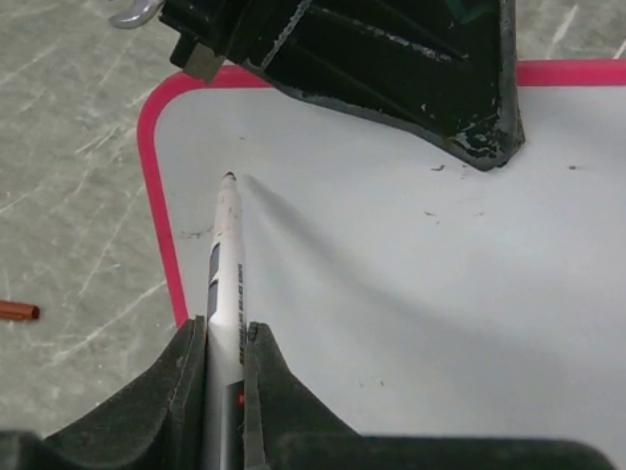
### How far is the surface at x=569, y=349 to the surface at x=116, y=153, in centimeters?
34.3 cm.

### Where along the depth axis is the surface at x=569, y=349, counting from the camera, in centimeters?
21.7 cm.

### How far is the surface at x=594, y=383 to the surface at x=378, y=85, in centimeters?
14.7 cm.

